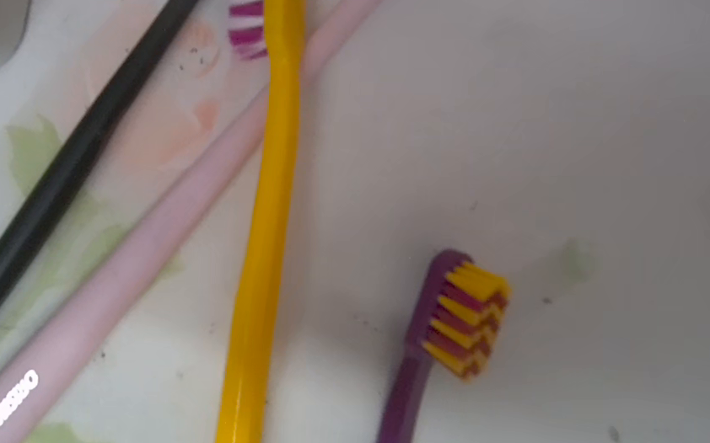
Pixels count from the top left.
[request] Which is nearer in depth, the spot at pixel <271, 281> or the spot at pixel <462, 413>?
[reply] The spot at pixel <271, 281>.
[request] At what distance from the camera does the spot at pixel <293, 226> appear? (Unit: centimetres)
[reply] Approximately 14.2 cm.
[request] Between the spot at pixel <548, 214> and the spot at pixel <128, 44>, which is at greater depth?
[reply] The spot at pixel <548, 214>.
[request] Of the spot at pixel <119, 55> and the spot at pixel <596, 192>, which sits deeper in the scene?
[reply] The spot at pixel <596, 192>.
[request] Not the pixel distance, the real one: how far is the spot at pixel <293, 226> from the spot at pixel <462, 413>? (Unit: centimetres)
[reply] Approximately 5.9 cm.
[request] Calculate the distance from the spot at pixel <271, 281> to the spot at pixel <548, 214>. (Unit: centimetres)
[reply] Approximately 6.7 cm.
